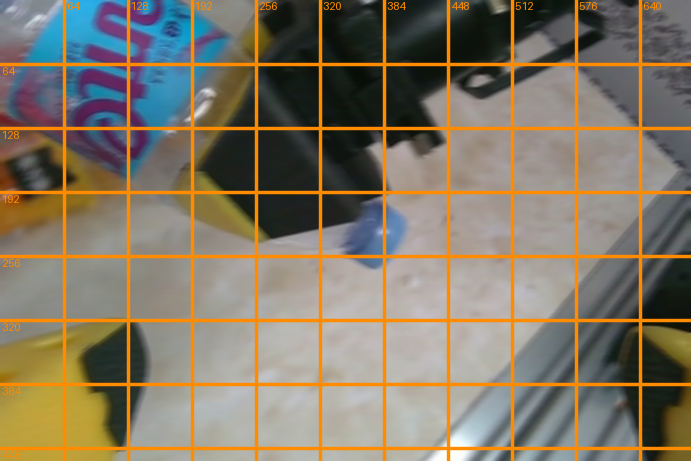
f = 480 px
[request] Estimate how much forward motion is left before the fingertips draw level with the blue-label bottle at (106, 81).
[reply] 92 mm
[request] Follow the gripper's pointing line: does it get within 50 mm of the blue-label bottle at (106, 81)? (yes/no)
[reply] no
